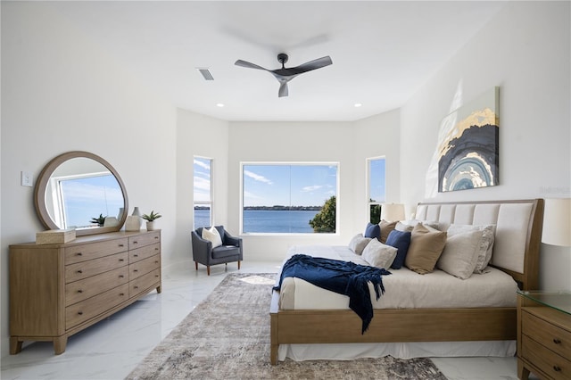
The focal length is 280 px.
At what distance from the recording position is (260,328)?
279 centimetres

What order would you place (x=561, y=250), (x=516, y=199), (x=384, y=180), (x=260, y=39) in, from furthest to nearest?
(x=384, y=180)
(x=260, y=39)
(x=516, y=199)
(x=561, y=250)

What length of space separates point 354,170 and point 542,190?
12.5ft

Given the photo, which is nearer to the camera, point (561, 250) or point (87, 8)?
point (561, 250)

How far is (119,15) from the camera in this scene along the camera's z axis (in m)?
2.69

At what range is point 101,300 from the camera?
272 cm

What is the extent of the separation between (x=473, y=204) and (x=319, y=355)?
2130mm

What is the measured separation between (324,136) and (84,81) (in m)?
4.22

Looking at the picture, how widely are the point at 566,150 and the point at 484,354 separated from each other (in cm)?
169

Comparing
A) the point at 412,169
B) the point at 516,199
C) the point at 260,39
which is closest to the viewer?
the point at 516,199

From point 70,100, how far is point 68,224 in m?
1.28

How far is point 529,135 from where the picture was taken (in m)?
2.31

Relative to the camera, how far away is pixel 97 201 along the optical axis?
10.7 feet

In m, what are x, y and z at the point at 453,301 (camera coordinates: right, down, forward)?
(1.35, 0.89, 2.25)

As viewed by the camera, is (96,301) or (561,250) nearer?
(561,250)

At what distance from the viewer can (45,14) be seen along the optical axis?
263 centimetres

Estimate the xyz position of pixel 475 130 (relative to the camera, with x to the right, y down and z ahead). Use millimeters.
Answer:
(1967, -616, 2914)

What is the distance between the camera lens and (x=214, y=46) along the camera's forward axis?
318 cm

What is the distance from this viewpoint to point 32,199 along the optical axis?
2516 mm

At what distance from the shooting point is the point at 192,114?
5.53 m

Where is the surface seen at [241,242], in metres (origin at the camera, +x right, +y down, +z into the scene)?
(-0.83, 0.98, 5.28)

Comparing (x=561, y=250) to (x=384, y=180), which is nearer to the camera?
(x=561, y=250)

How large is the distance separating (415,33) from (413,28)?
0.30 ft
